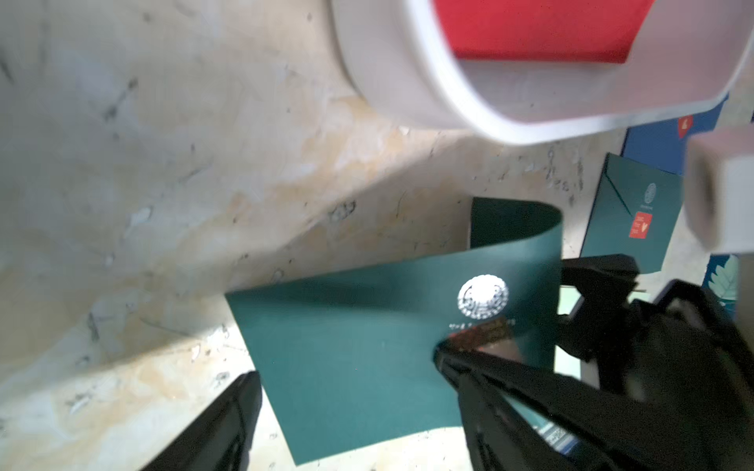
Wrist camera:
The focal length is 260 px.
<question>Say whether the dark green rectangular paper envelope at (367,347) is less than 5 cm from the pincer tips.</question>
<answer>yes</answer>
